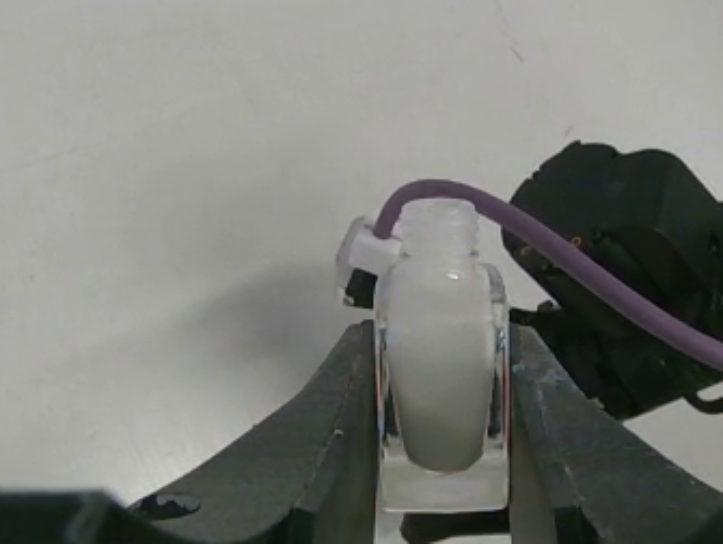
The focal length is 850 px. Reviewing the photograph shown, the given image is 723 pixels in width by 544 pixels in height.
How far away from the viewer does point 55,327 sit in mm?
432

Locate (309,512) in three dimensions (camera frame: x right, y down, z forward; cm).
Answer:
(-0.4, 2.1, 7.4)

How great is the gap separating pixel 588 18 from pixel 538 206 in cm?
41.2

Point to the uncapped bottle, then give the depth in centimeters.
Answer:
(445, 359), 12.4 centimeters

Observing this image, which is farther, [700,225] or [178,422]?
[178,422]

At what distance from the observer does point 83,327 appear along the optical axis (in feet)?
1.437

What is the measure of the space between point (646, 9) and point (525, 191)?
1.514 ft

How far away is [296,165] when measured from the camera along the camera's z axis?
51.4cm

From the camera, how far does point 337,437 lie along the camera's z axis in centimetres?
9.7

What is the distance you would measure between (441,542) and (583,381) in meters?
0.174

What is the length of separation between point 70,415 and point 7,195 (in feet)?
0.378

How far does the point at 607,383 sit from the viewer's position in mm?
349

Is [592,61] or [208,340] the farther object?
[592,61]

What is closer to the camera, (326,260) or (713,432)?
(326,260)

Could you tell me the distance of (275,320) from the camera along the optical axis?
479 millimetres

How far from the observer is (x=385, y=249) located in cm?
34.7

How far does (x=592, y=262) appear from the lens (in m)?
0.289

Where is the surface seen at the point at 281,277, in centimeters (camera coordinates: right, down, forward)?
(-4.4, 0.3, 48.8)
